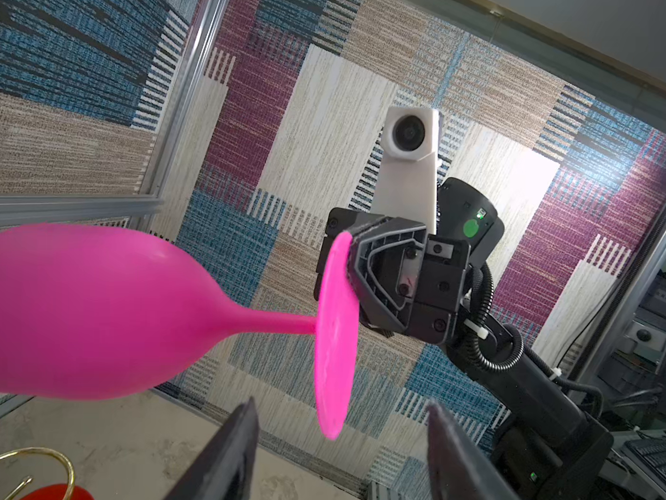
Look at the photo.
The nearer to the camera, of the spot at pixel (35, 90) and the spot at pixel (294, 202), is the spot at pixel (35, 90).
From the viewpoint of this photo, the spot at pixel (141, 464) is 60 cm away.
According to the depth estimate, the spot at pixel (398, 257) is 19 cm from the camera.
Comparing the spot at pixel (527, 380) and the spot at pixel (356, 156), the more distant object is the spot at pixel (356, 156).
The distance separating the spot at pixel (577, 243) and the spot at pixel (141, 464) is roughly 94 cm.
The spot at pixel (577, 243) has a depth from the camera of 66 cm.
